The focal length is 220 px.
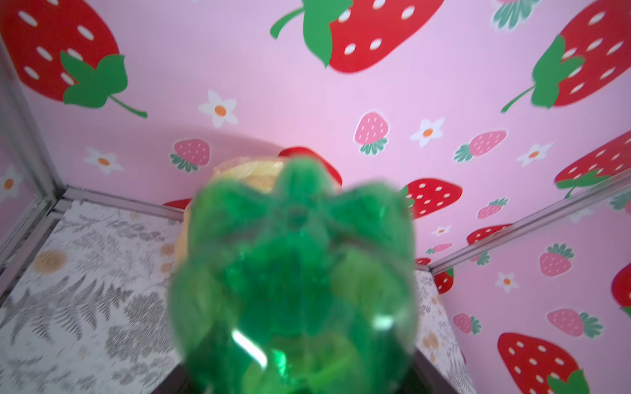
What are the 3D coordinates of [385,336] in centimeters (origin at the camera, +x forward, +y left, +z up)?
(8.4, -3.0, -4.6)

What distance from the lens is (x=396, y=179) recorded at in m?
0.534

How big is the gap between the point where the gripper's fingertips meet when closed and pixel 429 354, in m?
0.776

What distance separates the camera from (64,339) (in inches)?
13.71

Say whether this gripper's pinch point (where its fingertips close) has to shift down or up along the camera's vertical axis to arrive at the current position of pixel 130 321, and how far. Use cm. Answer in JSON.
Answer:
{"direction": "down", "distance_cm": 14.0}

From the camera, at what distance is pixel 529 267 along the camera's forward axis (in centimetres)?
67.6

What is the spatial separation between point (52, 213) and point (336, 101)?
0.585 m

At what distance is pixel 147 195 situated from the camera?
51.0cm

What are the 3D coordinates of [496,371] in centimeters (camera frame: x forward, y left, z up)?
(69.2, -59.7, -48.0)

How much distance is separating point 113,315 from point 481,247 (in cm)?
104.9

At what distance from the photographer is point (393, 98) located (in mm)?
381

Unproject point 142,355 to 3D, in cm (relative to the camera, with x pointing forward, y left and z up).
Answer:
(38.0, 28.2, -23.8)

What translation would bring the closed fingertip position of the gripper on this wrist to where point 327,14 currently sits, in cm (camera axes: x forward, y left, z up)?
(19.6, -2.9, 28.7)

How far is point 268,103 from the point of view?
375mm

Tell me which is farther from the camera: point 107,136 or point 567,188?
point 567,188

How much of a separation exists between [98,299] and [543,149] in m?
0.930

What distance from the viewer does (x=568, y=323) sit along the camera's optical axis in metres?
0.587

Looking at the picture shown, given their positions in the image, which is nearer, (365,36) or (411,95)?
(365,36)

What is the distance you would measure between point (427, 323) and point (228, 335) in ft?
2.783

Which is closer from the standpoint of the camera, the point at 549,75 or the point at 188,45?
the point at 188,45

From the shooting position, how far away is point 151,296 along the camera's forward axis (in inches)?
16.85

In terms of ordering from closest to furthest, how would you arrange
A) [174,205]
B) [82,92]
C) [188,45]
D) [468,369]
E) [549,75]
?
[188,45] < [82,92] < [549,75] < [174,205] < [468,369]

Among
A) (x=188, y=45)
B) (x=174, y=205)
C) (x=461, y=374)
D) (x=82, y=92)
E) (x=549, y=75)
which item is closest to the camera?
(x=188, y=45)

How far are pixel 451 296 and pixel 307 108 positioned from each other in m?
0.883

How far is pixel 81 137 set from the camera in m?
0.393

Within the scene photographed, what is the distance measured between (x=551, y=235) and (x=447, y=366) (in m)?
0.479

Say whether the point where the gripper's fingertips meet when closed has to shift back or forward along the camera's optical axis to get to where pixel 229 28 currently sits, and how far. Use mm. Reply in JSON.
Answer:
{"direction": "forward", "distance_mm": 200}
